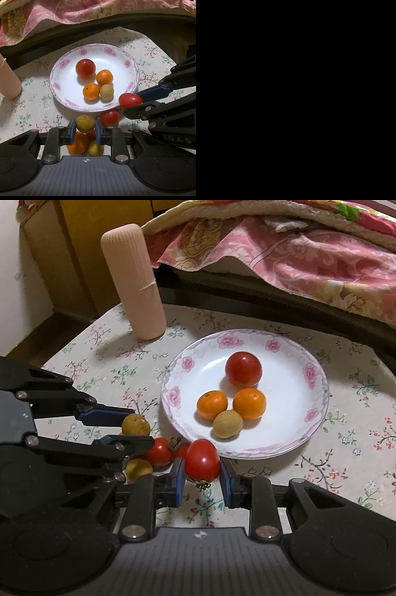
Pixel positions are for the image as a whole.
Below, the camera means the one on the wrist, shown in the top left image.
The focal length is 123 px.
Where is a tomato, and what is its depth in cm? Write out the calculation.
Location: (85, 68)
Edges: (82, 59), (88, 79)
Apparent span = √((88 − 82)² + (79 − 59)²) = 21 px
True span ≈ 4.3 cm
Distance from the camera = focal length × true span / apparent span = 123 × 4.3 / 21 = 25.2 cm
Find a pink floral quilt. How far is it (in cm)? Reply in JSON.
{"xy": [87, 7], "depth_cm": 25.1}
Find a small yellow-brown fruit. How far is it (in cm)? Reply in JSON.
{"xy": [85, 124], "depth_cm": 14.7}
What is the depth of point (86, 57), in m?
0.296
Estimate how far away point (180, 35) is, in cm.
42.9
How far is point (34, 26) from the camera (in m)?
0.221
